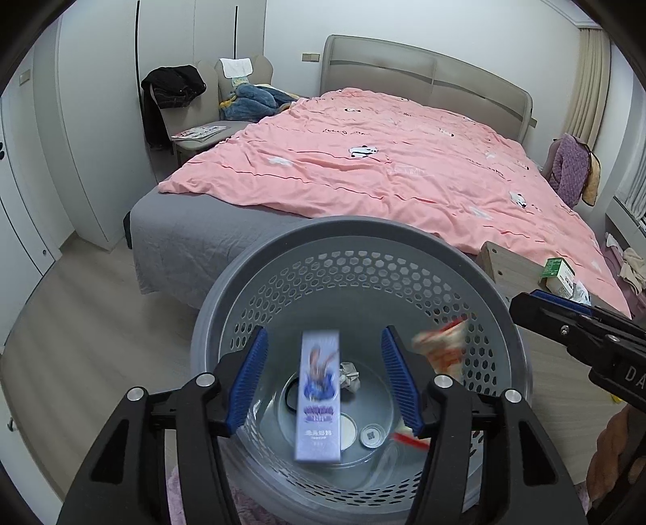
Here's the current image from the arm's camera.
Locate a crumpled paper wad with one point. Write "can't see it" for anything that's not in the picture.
(349,373)
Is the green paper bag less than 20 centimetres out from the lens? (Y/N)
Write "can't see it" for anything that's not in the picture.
can't see it
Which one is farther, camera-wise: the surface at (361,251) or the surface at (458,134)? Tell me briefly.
I think the surface at (458,134).
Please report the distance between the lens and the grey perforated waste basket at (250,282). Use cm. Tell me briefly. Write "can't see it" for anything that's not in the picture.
It's roughly 19.5 centimetres from the lens.
